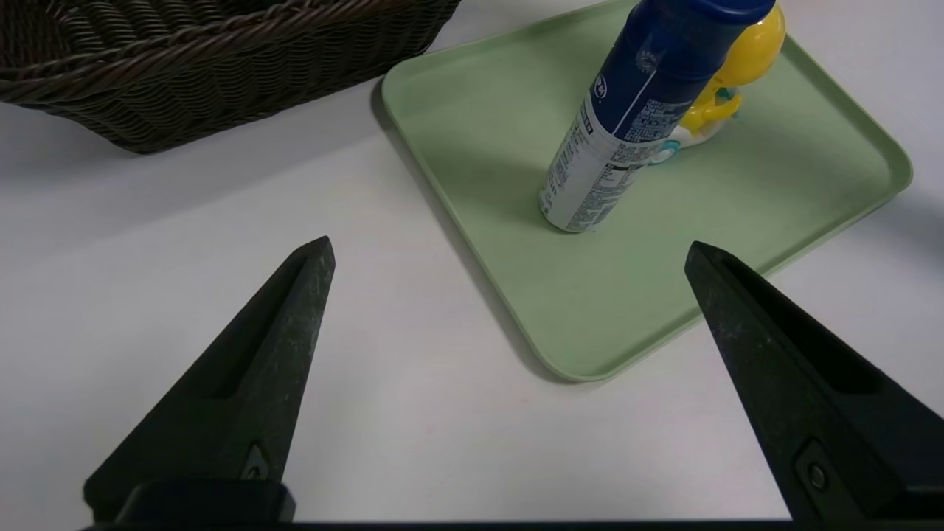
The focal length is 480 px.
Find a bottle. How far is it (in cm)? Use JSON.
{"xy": [680, 34], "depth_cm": 18.4}
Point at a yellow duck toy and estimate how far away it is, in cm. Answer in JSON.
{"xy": [752, 54], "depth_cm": 28.1}
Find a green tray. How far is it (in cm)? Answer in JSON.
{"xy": [762, 190], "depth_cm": 37.1}
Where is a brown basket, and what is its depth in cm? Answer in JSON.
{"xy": [162, 71], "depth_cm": 22.4}
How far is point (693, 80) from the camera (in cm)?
20.2
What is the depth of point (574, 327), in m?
0.301
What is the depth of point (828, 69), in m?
0.448
